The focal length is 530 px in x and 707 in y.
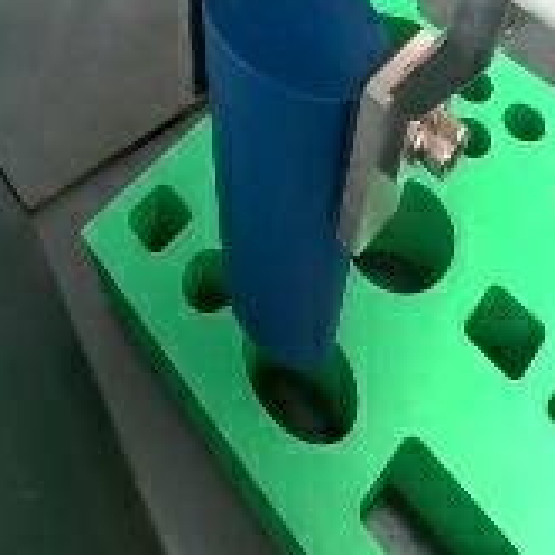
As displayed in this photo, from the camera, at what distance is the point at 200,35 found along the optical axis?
0.470 feet

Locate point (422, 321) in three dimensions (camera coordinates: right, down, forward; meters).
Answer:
(0.063, 0.014, 0.236)

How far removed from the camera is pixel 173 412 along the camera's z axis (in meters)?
0.271

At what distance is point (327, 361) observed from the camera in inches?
9.64

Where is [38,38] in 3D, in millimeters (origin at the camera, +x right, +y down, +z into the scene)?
(-147, -110, 310)

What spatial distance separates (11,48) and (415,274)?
0.849 ft

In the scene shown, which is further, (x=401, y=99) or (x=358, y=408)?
(x=358, y=408)

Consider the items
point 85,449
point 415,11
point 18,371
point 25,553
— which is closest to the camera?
point 25,553

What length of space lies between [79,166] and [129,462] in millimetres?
150

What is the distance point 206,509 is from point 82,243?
144mm

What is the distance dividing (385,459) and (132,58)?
0.804 feet

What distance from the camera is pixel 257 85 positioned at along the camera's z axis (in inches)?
4.65

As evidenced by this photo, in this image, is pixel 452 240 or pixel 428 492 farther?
pixel 452 240

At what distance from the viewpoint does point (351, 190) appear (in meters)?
0.126

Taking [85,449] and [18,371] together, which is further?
[85,449]

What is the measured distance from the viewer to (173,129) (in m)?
0.352

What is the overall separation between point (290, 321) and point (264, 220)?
36mm

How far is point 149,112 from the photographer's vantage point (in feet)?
1.131

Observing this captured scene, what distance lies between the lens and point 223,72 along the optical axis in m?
0.125

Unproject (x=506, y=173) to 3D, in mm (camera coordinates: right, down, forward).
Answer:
(116, -40, 270)

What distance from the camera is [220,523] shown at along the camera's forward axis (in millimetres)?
249

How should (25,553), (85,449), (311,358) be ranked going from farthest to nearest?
1. (85,449)
2. (311,358)
3. (25,553)
